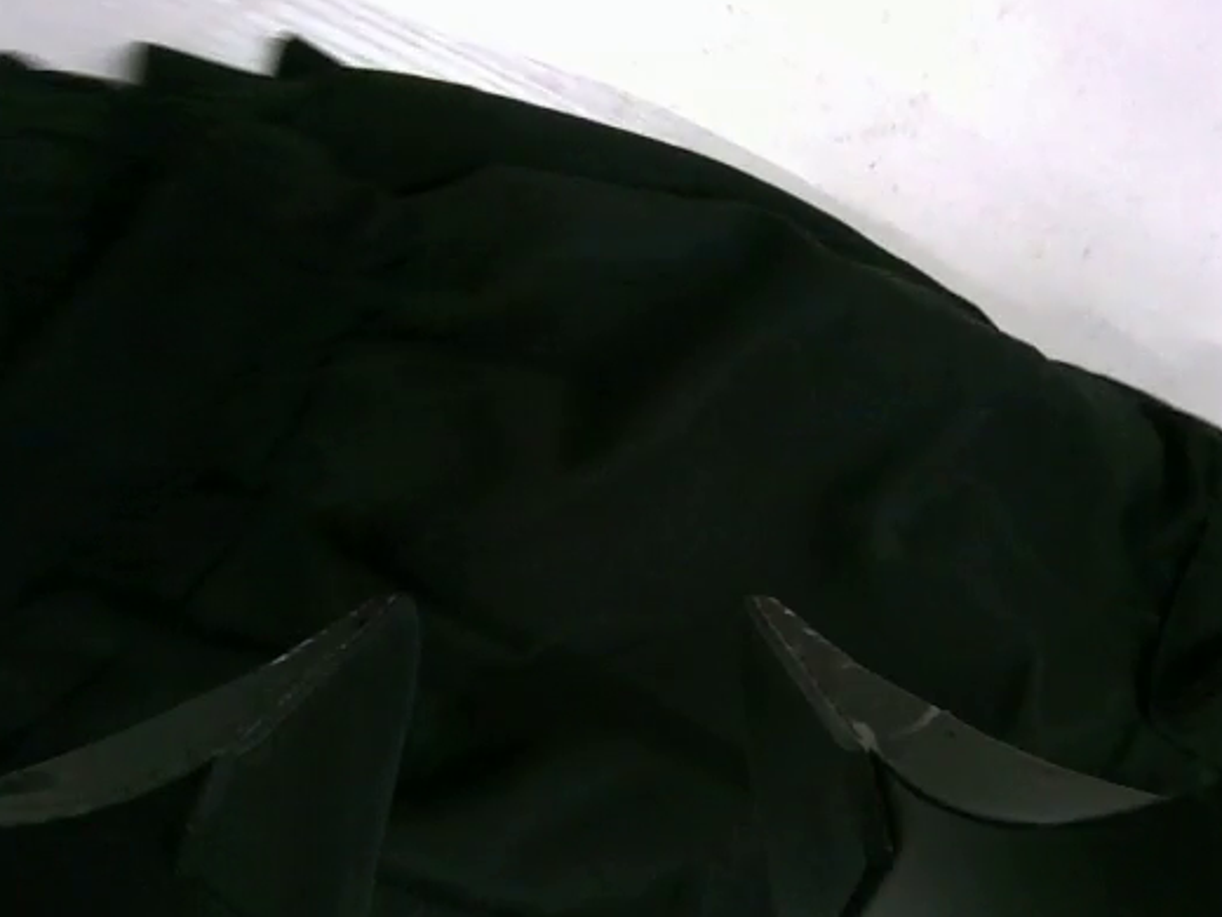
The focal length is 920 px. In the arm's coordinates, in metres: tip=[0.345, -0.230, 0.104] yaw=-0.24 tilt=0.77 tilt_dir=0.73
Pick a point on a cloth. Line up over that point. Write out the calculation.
Cloth: at (323, 337)
Where the gripper would land: (432, 500)
Error right in the image: about -0.020 m
Error up in the image: about 0.038 m
Image right, in the arm's axes = (cos(yaw), sin(yaw)) = (cos(-0.24), sin(-0.24)) = (0.971, -0.238)
Image up, in the arm's axes = (-sin(yaw), cos(yaw)) = (0.238, 0.971)
Move = error right * image right + error up * image up = -0.020 * (0.971, -0.238) + 0.038 * (0.238, 0.971) = (-0.010, 0.042) m
New position = tip + move = (0.345, -0.230) + (-0.010, 0.042) = (0.335, -0.188) m
Length of the move = sqrt((-0.010)^2 + 0.042^2) = 0.043 m
Already lined up (within 0.02 m)? 0.043 >= 0.02, so no
